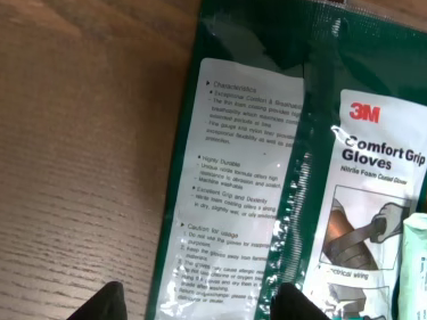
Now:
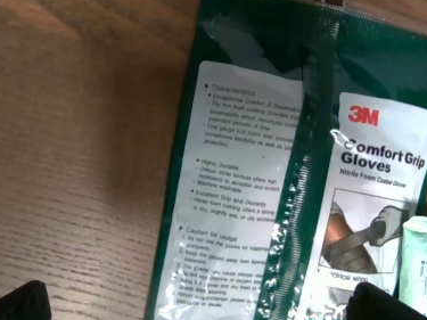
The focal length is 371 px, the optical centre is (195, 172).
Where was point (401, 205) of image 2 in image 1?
[401, 202]
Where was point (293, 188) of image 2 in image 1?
[294, 185]
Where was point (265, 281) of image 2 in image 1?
[266, 278]
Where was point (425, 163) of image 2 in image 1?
[425, 160]
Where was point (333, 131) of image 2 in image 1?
[333, 128]
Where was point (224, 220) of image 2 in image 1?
[226, 216]
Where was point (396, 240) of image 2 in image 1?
[397, 237]
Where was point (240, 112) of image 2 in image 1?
[242, 109]
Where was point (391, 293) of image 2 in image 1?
[390, 290]
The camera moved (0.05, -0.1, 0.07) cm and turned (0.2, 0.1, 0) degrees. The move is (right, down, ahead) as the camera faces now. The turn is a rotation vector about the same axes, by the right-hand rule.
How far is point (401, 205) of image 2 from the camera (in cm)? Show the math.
Match in image 1: (401, 202)
Lens distortion: small
Corrected for the turn = (401, 202) rotated by (-0.2, -0.1, 0) degrees = (400, 203)
Shift in y = 203 - 205 = -2 px, too small to triangulate
Estimated depth ≈ 18.6 cm
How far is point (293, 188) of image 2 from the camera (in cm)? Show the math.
Match in image 1: (294, 185)
Lens distortion: small
Corrected for the turn = (294, 185) rotated by (-0.2, -0.1, 0) degrees = (293, 186)
Shift in y = 186 - 188 = -2 px, too small to triangulate
Estimated depth ≈ 17.8 cm
